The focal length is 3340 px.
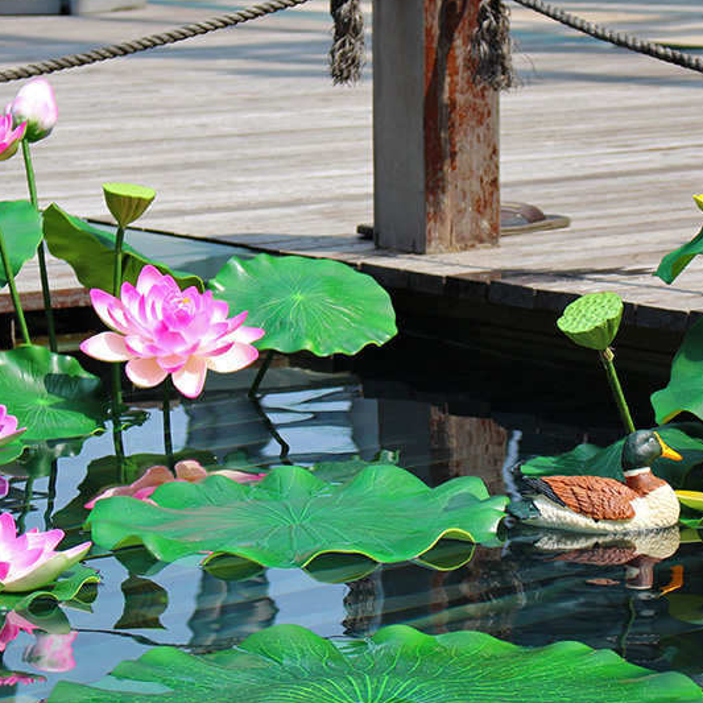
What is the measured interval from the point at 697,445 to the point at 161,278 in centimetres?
103

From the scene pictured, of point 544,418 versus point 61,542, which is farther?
point 544,418

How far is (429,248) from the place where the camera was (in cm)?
814

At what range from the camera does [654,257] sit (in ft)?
25.6

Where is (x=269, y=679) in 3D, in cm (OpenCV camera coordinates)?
(-10, 40, 409)

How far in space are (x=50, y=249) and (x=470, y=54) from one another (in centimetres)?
142

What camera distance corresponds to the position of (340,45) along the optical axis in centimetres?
788

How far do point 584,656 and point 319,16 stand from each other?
1869 cm

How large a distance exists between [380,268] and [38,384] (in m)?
1.36

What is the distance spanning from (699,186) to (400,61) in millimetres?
1989

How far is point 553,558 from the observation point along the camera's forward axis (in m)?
5.27

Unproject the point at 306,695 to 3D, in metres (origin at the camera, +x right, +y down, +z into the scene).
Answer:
(-0.05, 0.40, 3.92)

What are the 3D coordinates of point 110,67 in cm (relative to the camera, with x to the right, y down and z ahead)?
(-129, -152, 1787)

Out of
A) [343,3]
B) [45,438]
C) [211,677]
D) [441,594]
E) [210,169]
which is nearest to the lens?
[211,677]

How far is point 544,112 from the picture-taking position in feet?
44.3

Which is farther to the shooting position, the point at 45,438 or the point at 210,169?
the point at 210,169

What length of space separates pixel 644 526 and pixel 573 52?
12834 mm

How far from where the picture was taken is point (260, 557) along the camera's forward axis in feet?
16.1

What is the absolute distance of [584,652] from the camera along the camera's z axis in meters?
4.22

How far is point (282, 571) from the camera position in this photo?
5157mm

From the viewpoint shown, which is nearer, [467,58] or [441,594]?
[441,594]

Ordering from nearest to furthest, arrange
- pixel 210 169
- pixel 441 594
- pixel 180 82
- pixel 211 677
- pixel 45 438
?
1. pixel 211 677
2. pixel 441 594
3. pixel 45 438
4. pixel 210 169
5. pixel 180 82

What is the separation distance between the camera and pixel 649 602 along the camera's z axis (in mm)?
4883
